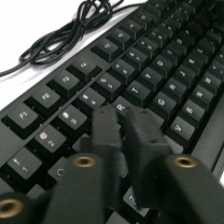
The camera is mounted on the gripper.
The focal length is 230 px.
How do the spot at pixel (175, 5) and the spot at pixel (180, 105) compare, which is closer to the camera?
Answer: The spot at pixel (180, 105) is the nearer one.
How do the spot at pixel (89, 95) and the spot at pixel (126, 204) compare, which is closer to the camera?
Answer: The spot at pixel (126, 204) is the nearer one.
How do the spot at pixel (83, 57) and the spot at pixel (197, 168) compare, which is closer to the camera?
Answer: The spot at pixel (197, 168) is the nearer one.
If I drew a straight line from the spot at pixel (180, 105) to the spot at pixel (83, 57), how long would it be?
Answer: Estimated: 7.9 centimeters.
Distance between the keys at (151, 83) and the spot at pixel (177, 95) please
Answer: Estimated: 2.0 centimeters.
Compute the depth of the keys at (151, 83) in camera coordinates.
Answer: Looks like 17.2 centimeters.
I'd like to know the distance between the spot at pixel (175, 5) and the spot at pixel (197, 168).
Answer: Roughly 22.4 centimeters in a straight line.
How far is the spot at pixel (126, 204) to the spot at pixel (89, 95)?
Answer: ~7.2 centimeters
